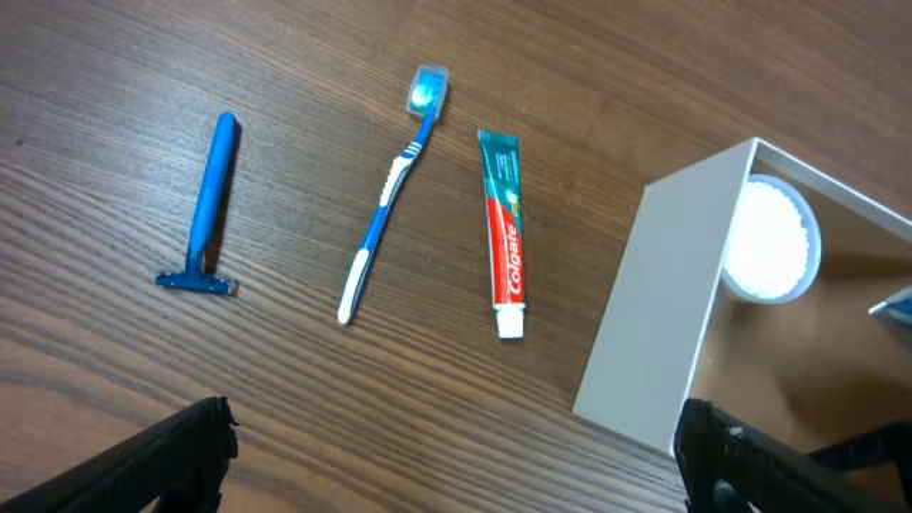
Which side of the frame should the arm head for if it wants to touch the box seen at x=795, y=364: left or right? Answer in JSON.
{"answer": "right"}
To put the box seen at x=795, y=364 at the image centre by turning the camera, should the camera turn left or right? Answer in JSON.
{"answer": "right"}
